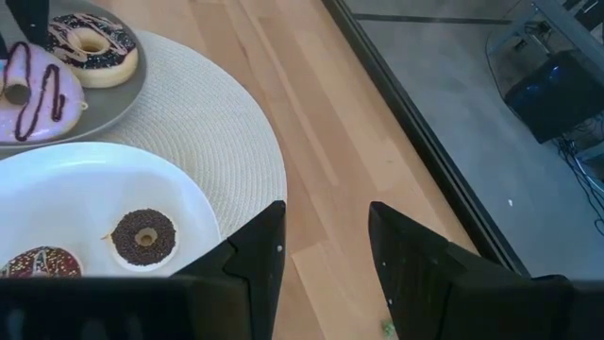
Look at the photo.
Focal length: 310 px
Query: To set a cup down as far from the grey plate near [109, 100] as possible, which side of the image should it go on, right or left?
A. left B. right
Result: B.
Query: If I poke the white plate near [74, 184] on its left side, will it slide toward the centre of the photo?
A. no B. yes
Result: B.
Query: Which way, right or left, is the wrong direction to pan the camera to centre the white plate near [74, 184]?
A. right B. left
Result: A.
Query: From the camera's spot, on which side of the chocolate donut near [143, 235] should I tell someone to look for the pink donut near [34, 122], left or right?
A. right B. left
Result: B.
